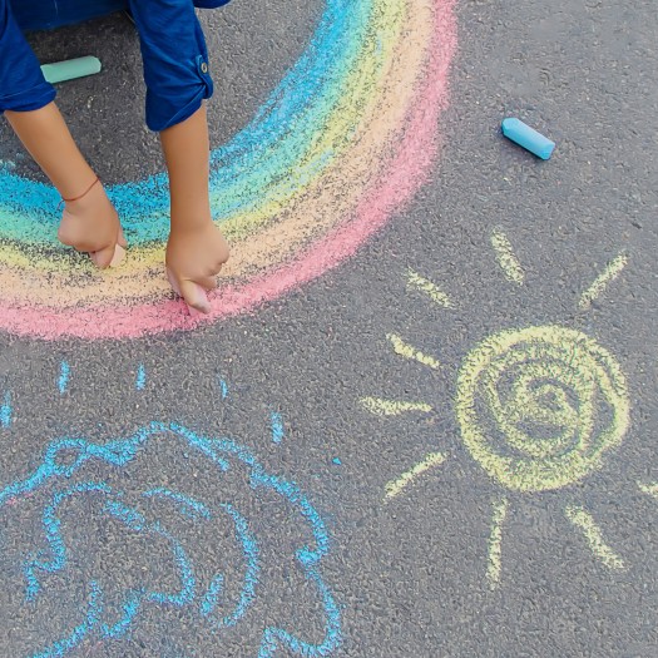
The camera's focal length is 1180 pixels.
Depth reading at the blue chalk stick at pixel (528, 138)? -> 1.52 meters
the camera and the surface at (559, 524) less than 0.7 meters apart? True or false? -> False
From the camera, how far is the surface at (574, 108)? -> 1.55 meters
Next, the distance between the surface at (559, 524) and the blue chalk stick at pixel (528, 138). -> 0.49 meters
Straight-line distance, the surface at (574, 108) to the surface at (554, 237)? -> 0.18 meters
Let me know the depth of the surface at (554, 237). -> 1.51 meters
